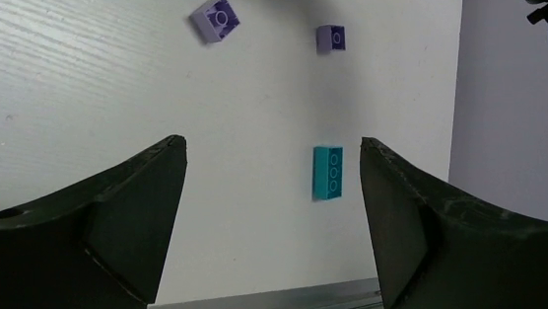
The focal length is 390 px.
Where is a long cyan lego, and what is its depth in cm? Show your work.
Position in the image: (327, 172)
Endpoints: (327, 146), (327, 199)
Apparent size = 199 − 146 = 53 px
Physical size ≈ 6.5 cm
Depth = focal length × physical size / apparent size = 390 × 6.5 / 53 = 47.8 cm
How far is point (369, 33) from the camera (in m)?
0.581
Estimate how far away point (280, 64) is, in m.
0.443
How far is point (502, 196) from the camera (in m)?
0.783
